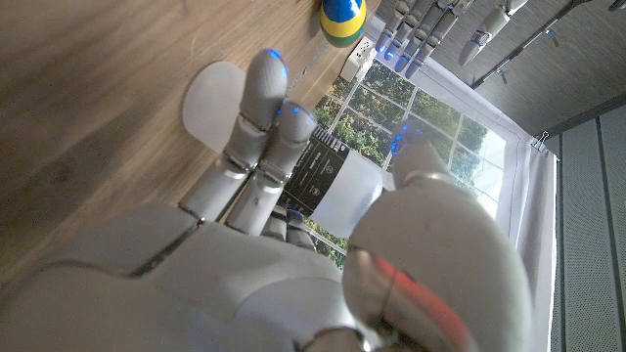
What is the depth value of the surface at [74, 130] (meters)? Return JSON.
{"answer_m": 0.097}
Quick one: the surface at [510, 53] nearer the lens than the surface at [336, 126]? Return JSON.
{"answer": false}
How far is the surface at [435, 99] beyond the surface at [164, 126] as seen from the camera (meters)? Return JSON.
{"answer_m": 0.658}
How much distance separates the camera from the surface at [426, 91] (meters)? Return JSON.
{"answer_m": 0.806}
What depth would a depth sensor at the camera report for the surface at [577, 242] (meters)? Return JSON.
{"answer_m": 1.261}
